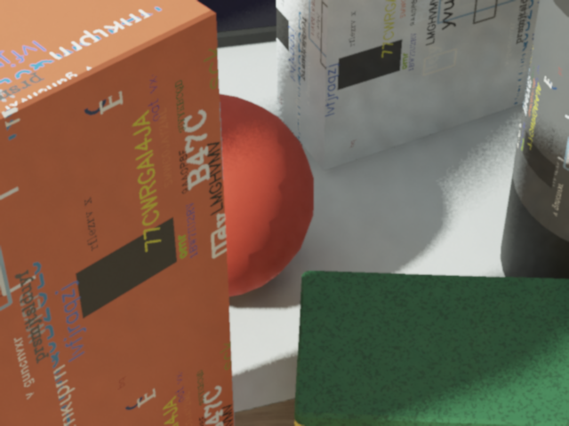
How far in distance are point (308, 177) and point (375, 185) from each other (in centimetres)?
7.2

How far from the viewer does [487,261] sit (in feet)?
1.540

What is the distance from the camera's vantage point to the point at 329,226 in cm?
48.3

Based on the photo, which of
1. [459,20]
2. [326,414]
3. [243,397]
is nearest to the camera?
[326,414]

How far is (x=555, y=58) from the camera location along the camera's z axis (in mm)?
387

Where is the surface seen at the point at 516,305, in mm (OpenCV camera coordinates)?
(74, 29, 402)

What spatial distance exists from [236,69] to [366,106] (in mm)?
85

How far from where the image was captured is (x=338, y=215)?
0.488m

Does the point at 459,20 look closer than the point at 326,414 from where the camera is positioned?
No

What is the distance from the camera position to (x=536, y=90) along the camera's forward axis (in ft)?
1.329

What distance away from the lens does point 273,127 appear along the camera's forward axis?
0.430m

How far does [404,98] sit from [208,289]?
189 millimetres

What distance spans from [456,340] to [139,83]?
0.157 meters

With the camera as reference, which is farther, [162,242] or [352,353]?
[352,353]

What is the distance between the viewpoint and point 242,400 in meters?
0.422

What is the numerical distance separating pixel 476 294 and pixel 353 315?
0.133 feet

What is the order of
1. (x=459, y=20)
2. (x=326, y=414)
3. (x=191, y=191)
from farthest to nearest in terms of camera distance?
(x=459, y=20) → (x=326, y=414) → (x=191, y=191)

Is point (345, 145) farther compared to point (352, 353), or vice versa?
point (345, 145)

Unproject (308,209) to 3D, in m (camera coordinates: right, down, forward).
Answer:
(0.008, -0.001, 0.433)

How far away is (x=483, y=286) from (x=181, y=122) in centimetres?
15.1

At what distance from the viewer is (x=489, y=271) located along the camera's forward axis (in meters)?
0.466

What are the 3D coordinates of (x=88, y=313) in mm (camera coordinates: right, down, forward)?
(-47, 24, 308)

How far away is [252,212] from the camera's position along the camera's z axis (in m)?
0.414
